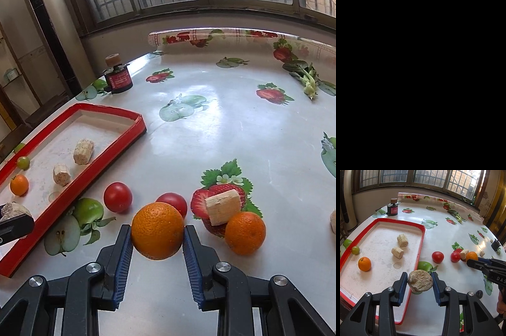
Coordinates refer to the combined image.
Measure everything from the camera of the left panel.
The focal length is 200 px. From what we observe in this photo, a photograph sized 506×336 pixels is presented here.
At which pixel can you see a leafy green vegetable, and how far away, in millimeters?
[307,78], 313 millimeters

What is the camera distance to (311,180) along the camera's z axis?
0.186 meters

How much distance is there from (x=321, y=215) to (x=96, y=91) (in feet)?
1.689

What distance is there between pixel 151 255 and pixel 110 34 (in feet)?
6.602

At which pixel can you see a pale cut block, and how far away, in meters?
(223,207), 0.163 meters

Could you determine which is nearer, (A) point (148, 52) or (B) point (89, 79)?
(A) point (148, 52)

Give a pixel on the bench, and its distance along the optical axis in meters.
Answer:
(215, 138), 0.260 meters

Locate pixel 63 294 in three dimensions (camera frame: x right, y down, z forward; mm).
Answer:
(-43, 52, 60)

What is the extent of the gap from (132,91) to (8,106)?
6.191ft

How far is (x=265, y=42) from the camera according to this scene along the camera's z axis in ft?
1.417

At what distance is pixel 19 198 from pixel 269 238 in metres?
0.354

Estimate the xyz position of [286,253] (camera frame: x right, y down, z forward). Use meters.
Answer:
(0.111, 0.077, 0.144)

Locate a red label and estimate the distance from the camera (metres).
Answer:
(118, 79), 0.409 metres

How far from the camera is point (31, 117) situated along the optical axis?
132.9 cm

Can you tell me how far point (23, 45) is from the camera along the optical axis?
1.345 m

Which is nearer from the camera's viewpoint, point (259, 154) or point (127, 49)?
point (259, 154)

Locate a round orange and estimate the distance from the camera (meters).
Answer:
[158, 230], 0.105 meters

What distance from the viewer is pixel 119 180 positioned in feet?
0.794

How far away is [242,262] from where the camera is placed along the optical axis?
0.150m

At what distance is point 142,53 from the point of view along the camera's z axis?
1.546 meters

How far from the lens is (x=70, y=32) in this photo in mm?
1408
